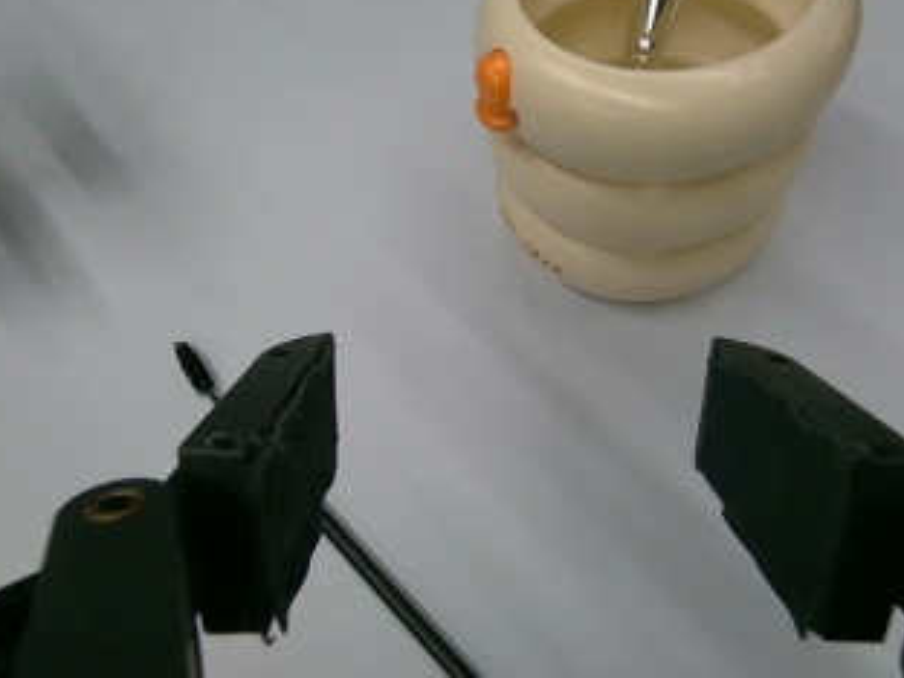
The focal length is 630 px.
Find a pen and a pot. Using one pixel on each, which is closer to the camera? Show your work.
Pen: pixel (337, 540), depth ≈ 20.9 cm
Pot: pixel (664, 126), depth ≈ 15.2 cm
Compare the depths: 15.2 < 20.9
Closer to the camera: pot
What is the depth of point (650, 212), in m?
0.179
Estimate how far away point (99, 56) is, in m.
0.353
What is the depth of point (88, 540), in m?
0.060
